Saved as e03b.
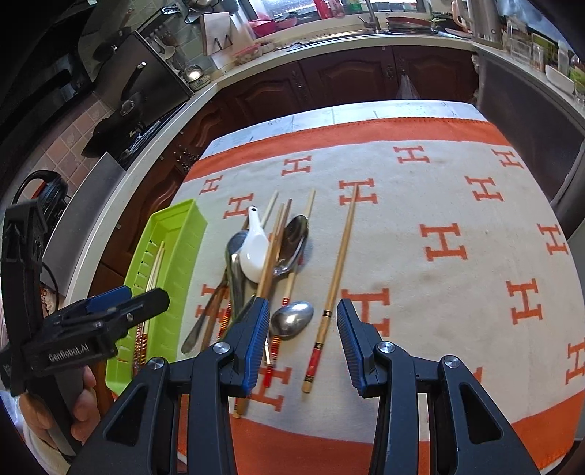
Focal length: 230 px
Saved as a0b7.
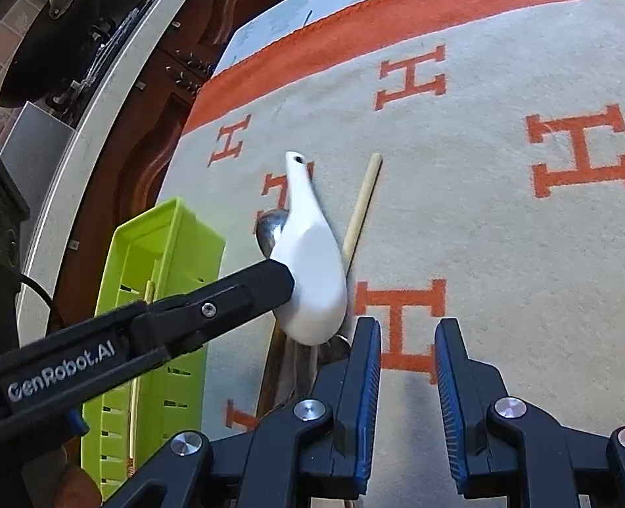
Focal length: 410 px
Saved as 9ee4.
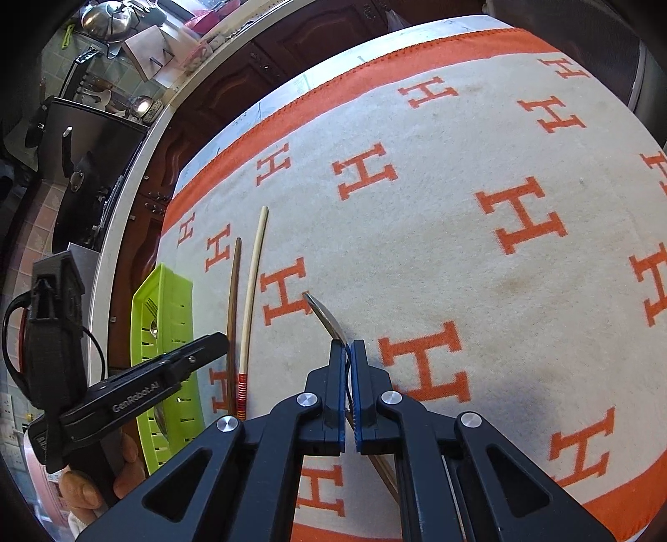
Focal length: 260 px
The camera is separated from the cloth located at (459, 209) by 14.4cm.
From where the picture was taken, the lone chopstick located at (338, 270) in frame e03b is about 22.2cm away.
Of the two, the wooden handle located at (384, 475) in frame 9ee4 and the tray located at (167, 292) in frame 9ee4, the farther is the tray.
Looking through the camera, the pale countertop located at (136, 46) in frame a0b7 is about 48.4cm away.
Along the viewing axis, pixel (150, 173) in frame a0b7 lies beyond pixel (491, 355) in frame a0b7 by 39.4cm.
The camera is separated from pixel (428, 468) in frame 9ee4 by 4.8cm.
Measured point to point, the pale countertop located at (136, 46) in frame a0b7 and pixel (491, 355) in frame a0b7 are 57.8cm apart.
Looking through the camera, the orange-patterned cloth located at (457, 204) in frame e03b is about 21.5cm away.
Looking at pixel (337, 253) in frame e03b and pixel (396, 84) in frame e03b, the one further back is pixel (396, 84) in frame e03b.
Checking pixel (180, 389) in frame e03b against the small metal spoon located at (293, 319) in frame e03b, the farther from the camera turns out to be the small metal spoon located at (293, 319) in frame e03b.
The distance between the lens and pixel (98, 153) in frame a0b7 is 44.9cm.
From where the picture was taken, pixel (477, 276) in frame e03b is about 17.0cm away.
